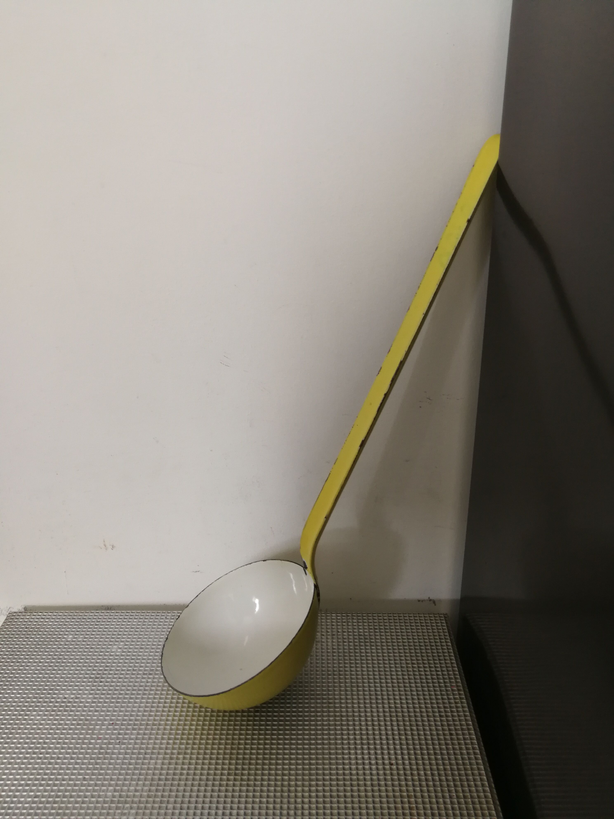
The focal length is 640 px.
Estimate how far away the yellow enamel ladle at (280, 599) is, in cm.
35.7
